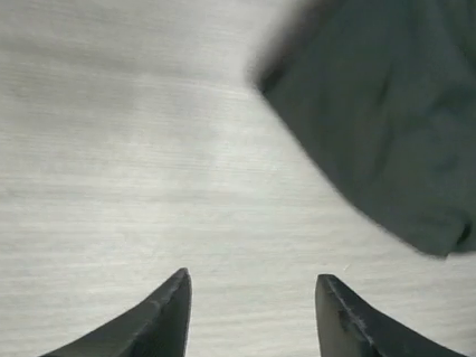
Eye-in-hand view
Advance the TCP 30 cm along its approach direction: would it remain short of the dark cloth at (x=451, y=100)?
No.
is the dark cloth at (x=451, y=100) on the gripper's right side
Yes.
